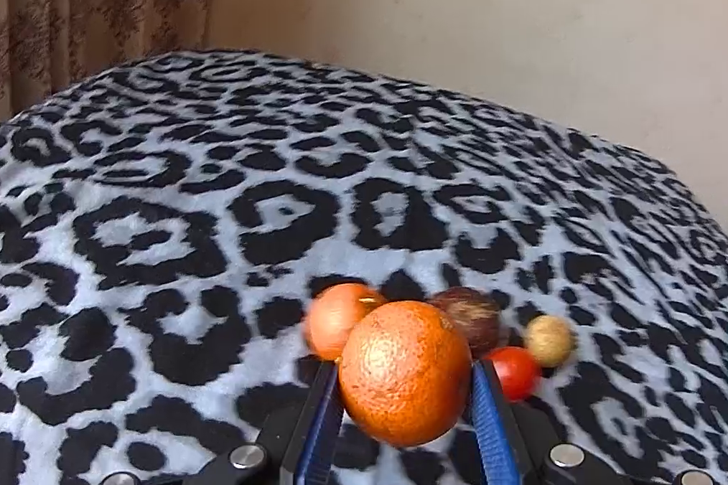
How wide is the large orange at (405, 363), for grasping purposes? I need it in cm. 3.3cm
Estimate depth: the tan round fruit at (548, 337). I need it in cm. 21.8cm
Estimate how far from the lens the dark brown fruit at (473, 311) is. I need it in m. 0.216m
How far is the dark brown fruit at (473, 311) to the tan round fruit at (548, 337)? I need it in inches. 1.7in
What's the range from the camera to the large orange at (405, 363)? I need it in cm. 10.5cm
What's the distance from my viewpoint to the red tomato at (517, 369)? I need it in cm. 19.4cm
